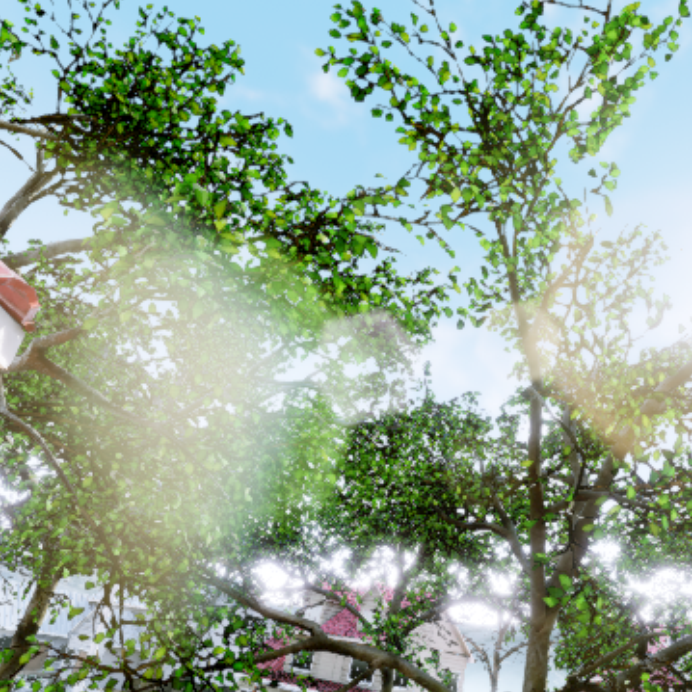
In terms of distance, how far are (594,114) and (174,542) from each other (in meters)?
6.75

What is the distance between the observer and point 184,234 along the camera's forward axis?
12.4 feet

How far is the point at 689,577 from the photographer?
1691 centimetres

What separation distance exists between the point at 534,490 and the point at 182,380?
44.4ft

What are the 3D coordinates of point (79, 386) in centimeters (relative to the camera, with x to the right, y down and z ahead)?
(-272, 43, 719)

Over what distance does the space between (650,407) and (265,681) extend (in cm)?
3456

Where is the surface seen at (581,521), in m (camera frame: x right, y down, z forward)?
(4.15, 3.06, 10.16)

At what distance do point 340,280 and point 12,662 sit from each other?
1648cm

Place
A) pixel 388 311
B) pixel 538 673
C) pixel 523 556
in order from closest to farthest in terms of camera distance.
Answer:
pixel 388 311 < pixel 538 673 < pixel 523 556

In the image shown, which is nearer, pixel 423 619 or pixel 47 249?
pixel 47 249

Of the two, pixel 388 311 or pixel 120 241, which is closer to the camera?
pixel 120 241

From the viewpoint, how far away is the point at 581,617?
4.64m

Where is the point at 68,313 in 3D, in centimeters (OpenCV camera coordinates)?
(-536, -66, 1361)

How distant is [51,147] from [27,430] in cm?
437

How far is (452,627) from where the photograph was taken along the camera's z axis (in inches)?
1518

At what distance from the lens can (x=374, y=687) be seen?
3374cm

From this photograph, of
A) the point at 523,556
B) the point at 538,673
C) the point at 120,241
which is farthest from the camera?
the point at 523,556

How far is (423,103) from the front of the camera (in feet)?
21.5

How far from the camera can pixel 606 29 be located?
237 inches

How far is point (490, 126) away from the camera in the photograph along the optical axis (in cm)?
720

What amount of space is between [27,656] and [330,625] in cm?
3374

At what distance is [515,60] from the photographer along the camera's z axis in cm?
618

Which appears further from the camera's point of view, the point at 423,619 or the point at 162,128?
the point at 423,619
